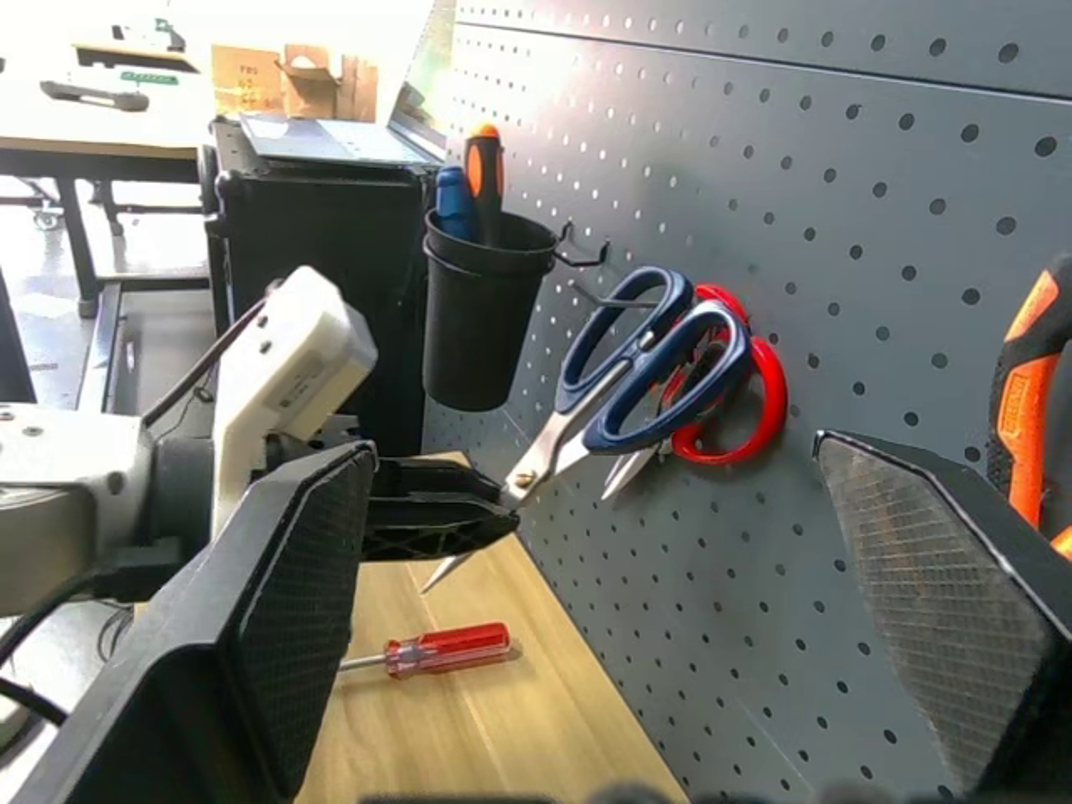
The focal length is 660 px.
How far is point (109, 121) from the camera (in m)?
1.100
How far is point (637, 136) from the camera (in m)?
0.365
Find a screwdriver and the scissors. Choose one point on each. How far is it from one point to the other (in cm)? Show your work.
Screwdriver: at (432, 652), depth: about 43.3 cm
Scissors: at (600, 397), depth: about 27.7 cm
Difference across the image: about 19.1 cm
Depth difference = 43.3 - 27.7 = 15.6 cm
Total distance = sqrt(difference across the image^2 + depth difference^2) = sqrt(19.1^2 + 15.6^2) = 24.7 cm
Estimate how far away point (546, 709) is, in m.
0.423
